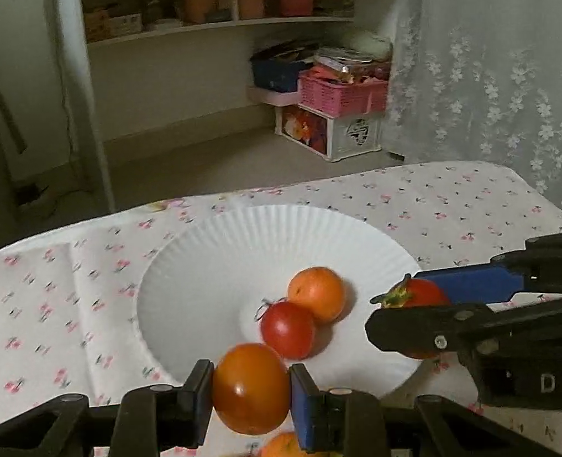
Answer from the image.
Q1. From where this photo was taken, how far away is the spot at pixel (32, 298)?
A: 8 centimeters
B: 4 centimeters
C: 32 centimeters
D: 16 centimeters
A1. C: 32 centimeters

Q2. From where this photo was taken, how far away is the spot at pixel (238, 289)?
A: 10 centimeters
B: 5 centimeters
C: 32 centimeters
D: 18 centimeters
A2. C: 32 centimeters

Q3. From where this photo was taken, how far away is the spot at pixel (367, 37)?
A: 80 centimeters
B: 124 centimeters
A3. B: 124 centimeters

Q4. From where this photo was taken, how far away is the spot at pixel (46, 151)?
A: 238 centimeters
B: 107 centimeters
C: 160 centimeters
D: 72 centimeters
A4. B: 107 centimeters

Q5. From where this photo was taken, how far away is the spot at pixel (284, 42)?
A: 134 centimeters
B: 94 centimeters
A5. A: 134 centimeters

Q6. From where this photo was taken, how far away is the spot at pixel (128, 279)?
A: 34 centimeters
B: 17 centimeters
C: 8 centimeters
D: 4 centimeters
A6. A: 34 centimeters

